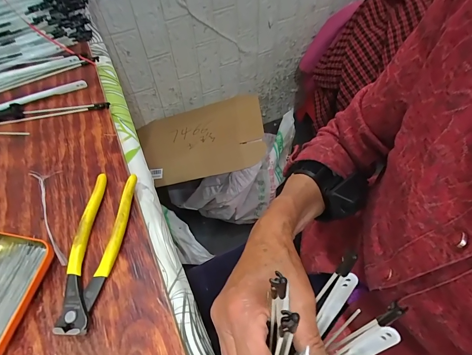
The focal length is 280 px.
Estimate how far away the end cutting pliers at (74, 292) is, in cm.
29.3
